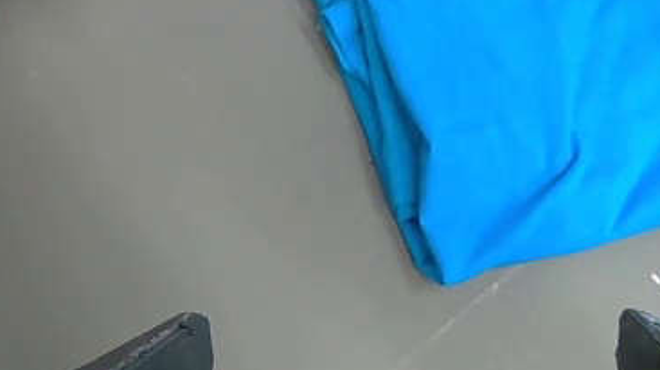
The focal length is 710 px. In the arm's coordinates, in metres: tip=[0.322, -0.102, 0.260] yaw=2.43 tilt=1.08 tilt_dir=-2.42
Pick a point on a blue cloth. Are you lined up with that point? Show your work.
Blue cloth: at (511, 49)
Where the gripper would land, going straight down: (306, 359)
Gap right in the picture: about 0.110 m
Gap up in the picture: about 0.177 m
Picture right, in the arm's axes = (cos(yaw), sin(yaw)) = (cos(2.43), sin(2.43)) = (-0.757, 0.653)
Picture up, in the arm's axes = (-sin(yaw), cos(yaw)) = (-0.653, -0.757)
Move = gap right * picture right + gap up * picture up = 0.110 * (-0.757, 0.653) + 0.177 * (-0.653, -0.757) = (-0.199, -0.062) m
Goal = tip + move = (0.322, -0.102) + (-0.199, -0.062) = (0.123, -0.164) m
Distance to move = sqrt((-0.199)^2 + (-0.062)^2) = 0.208 m
Lined up (within 0.02 m)? 0.208 >= 0.02, so no
